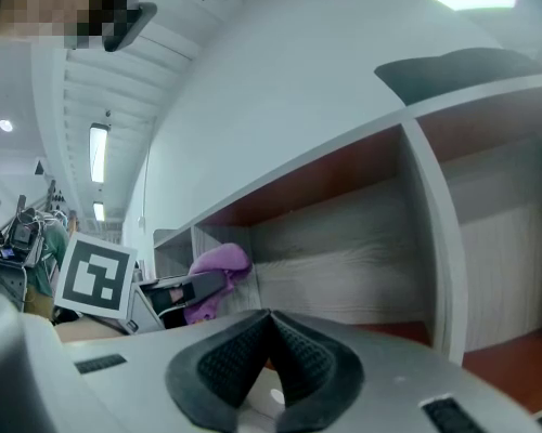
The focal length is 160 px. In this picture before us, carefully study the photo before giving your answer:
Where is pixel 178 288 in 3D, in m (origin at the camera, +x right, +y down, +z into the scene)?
(-0.104, 0.079, 0.157)

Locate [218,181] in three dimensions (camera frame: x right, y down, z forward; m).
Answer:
(-0.159, -0.109, 0.481)

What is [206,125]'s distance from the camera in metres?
0.591

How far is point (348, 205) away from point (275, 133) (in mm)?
232

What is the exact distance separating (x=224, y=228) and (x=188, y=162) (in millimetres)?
508

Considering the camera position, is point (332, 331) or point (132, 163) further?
point (132, 163)

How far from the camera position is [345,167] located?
15.8 centimetres

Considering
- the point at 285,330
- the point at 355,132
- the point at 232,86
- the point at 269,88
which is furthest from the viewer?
the point at 232,86

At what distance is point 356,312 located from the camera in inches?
8.33

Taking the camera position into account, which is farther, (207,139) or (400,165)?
(207,139)

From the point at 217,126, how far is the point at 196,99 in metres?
0.415

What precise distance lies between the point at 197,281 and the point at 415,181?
0.248m

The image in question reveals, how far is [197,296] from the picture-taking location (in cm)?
17.0

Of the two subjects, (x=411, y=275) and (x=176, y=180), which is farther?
(x=176, y=180)

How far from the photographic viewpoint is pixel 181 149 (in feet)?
2.436

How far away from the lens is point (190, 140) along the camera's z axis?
2.237 feet

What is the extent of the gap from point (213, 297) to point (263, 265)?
157mm

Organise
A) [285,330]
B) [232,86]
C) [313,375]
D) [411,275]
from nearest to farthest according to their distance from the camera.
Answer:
[313,375] → [285,330] → [411,275] → [232,86]

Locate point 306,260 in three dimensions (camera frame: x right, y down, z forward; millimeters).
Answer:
(63, 77, 277)

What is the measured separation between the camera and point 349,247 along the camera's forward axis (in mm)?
234

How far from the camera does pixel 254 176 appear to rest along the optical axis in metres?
0.381

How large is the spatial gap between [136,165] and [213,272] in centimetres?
316.6

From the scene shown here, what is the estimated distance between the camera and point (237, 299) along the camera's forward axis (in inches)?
11.41
